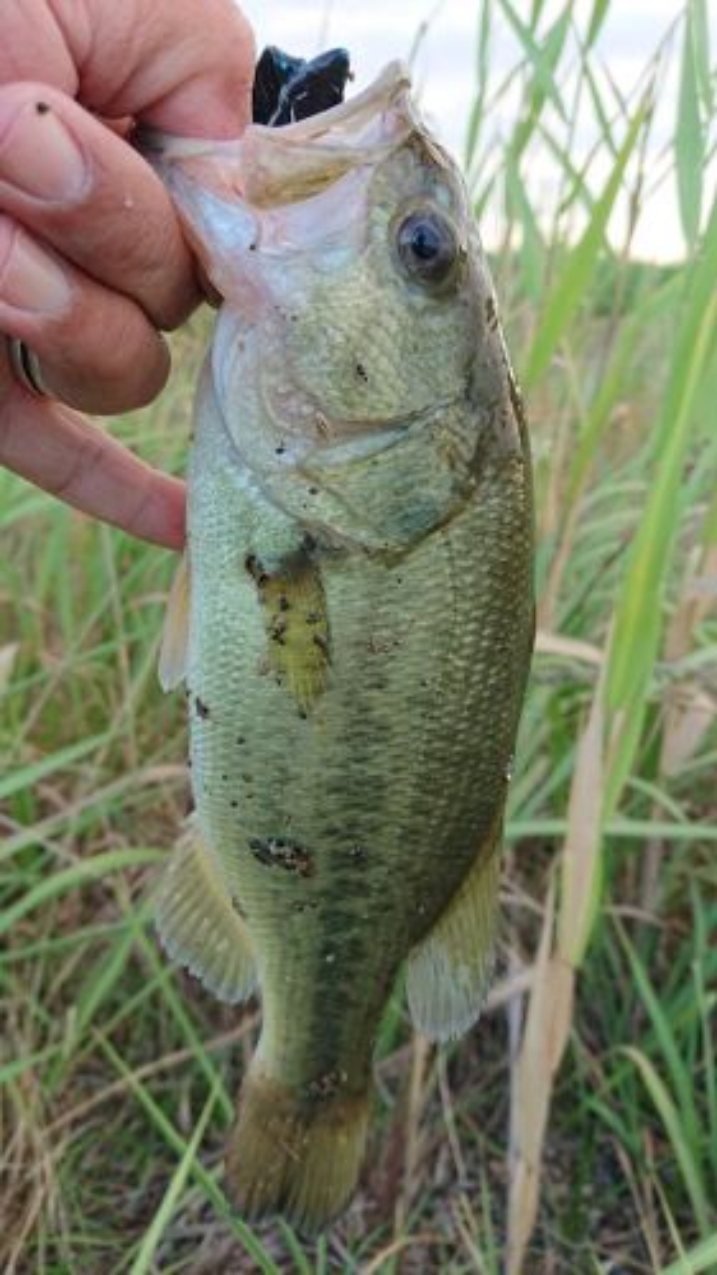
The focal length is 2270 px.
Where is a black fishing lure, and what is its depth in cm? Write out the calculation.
Location: (297, 85)
Edge pixels: (253, 100), (348, 67)
Span in the image = sqrt((348 - 253)^2 + (100 - 67)^2) = 101 px
Real span: about 2.2 cm
Distance = focal length * real span / span in the image = 2270 * 2.2 / 101 = 49.4 cm
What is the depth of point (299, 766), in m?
0.512
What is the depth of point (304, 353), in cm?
50.4
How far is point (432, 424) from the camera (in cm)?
50.5
